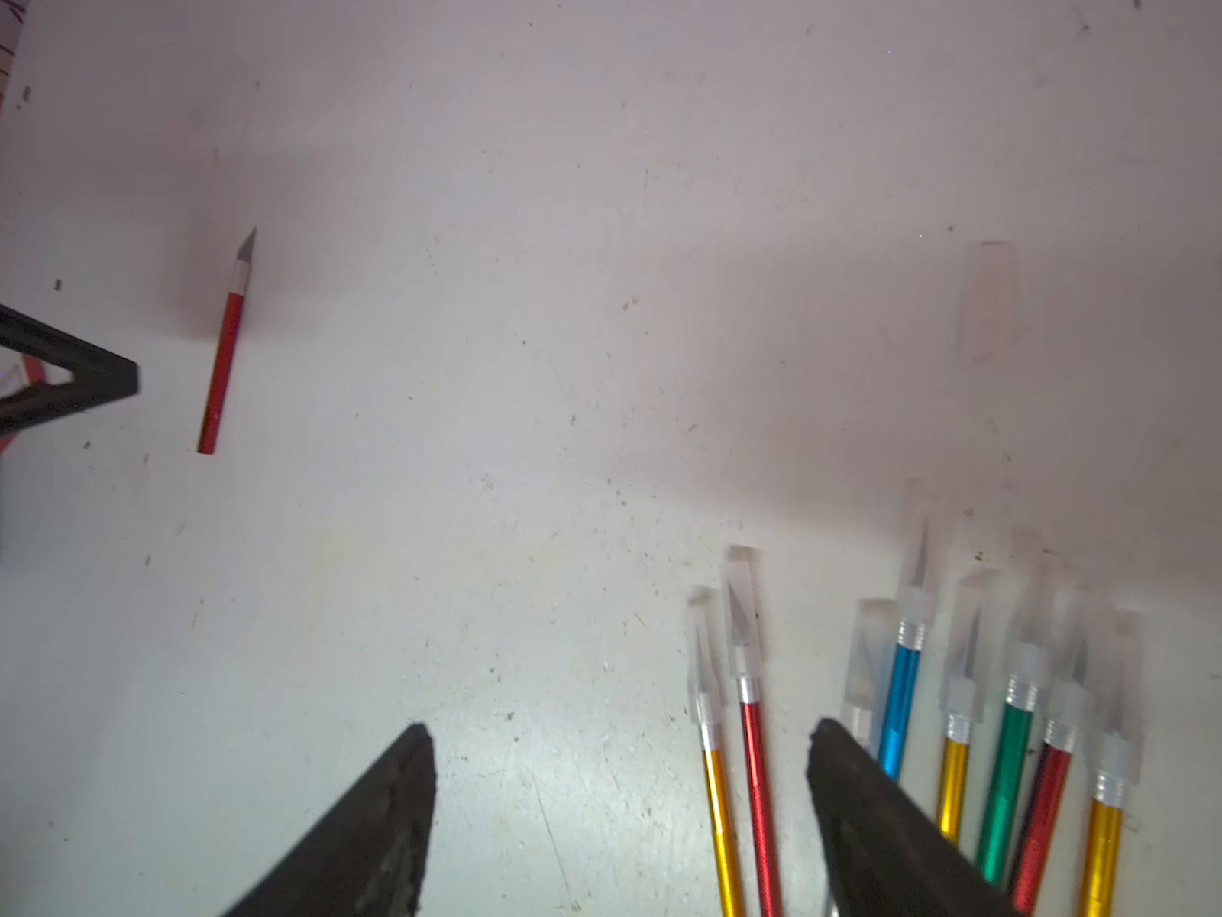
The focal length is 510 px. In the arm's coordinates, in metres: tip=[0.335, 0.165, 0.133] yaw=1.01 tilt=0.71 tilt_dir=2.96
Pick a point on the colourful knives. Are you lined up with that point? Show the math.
Colourful knives: pixel (902, 698)
Where the gripper would land if lowered straight down: (720, 647)
Offset right in the picture ≈ 0.065 m
Offset up in the picture ≈ -0.012 m
Picture right, in the arm's axes = (cos(yaw), sin(yaw)) = (cos(1.01), sin(1.01)) = (0.532, 0.847)
Picture up, in the arm's axes = (-sin(yaw), cos(yaw)) = (-0.847, 0.532)
Move = offset right * picture right + offset up * picture up = 0.065 * (0.532, 0.847) + (-0.012) * (-0.847, 0.532) = (0.045, 0.049) m
Goal = tip + move = (0.335, 0.165) + (0.045, 0.049) = (0.380, 0.214) m
Length of the move = sqrt(0.045^2 + 0.049^2) = 0.067 m
Lined up (within 0.02 m)? 0.067 >= 0.02, so no
